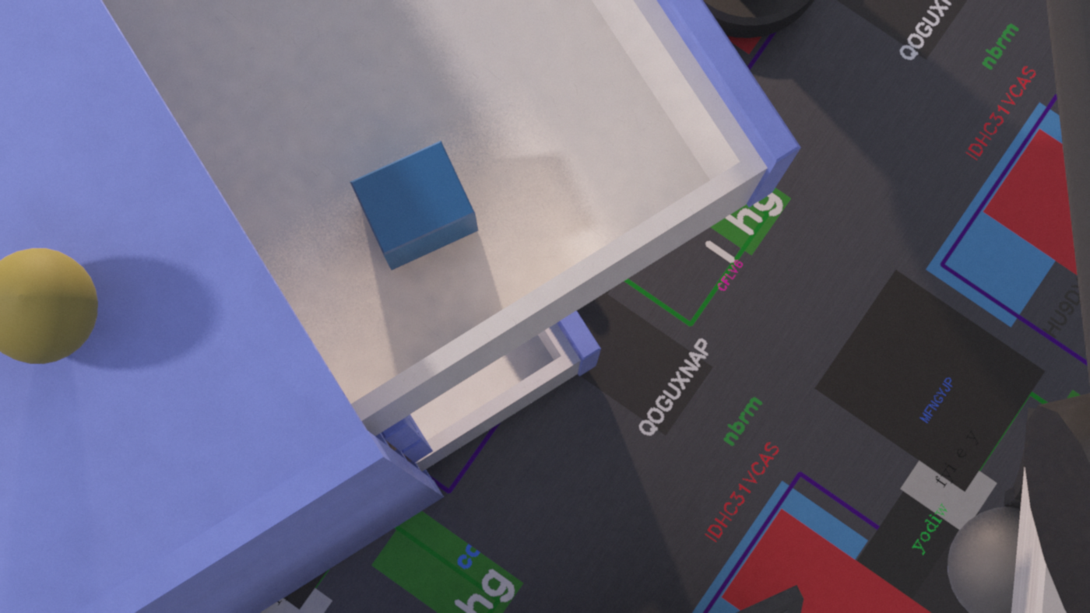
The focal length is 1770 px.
Operator: Is it the block at (416, 205) or the ball at (44, 306) that's closer to the camera?
1. the ball
2. the block
Robot: 1
Operator: Check which of pixel (1043, 268) and pixel (101, 180) is farther from the camera.
1. pixel (1043, 268)
2. pixel (101, 180)
Robot: 1
Operator: What's the camera's distance to pixel (416, 90)?
1. 57.3 inches
2. 31.0 inches
Robot: 2
